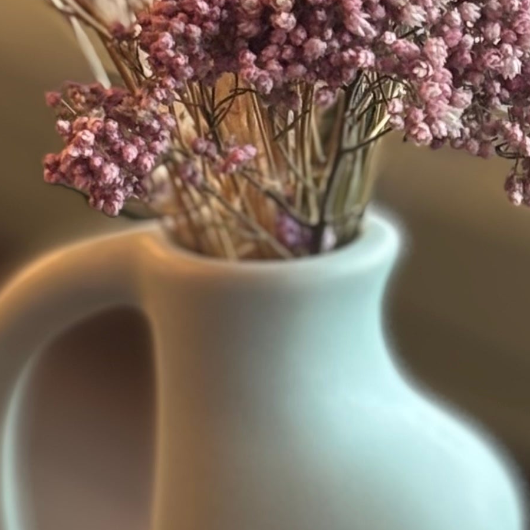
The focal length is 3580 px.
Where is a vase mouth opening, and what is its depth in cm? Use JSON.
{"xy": [290, 265], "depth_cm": 64.9}
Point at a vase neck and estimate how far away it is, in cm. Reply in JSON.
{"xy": [273, 317], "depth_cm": 65.2}
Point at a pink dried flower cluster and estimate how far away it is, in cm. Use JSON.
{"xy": [402, 17], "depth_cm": 57.1}
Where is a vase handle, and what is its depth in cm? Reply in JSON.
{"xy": [9, 507], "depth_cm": 70.4}
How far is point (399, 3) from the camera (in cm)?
56.9
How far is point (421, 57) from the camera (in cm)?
57.1
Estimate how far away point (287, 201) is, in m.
0.647
